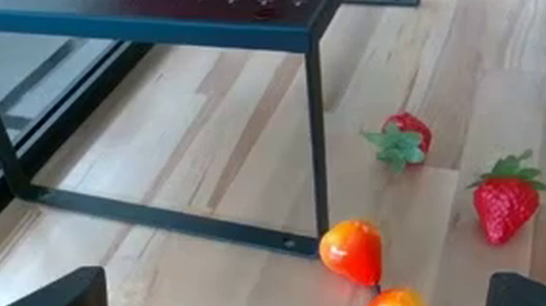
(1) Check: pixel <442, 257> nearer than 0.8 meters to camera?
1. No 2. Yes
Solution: 2
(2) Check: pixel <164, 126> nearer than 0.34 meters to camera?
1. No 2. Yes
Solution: 1
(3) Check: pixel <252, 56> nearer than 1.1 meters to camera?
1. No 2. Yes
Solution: 2
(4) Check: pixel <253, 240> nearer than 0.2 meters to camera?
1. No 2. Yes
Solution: 1
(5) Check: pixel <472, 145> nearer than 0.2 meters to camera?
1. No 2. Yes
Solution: 1
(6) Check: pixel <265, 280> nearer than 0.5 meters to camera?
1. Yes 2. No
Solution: 1
